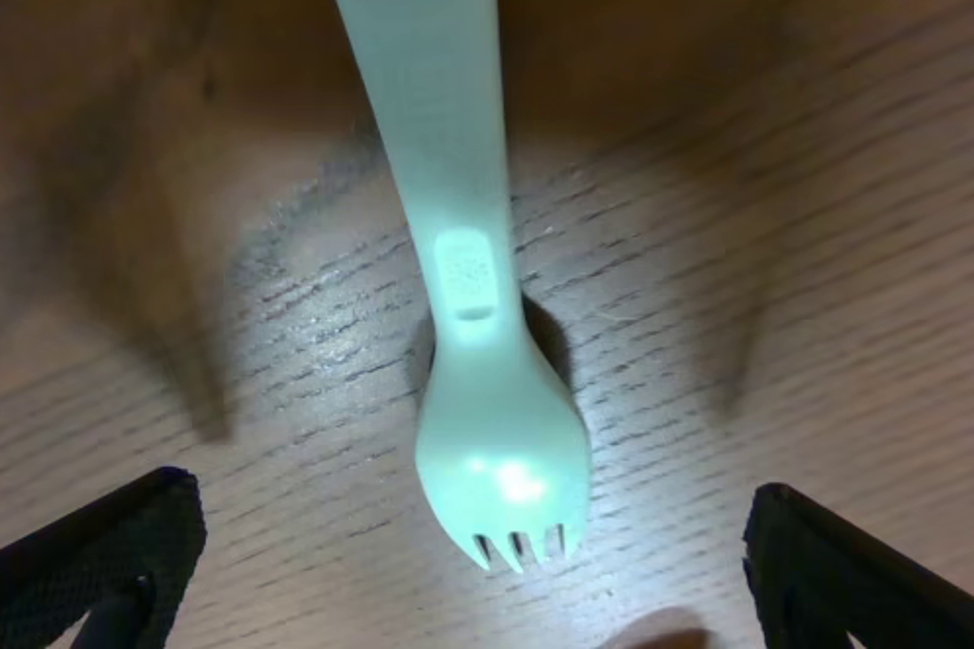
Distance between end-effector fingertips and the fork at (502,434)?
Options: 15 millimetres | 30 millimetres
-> 15 millimetres
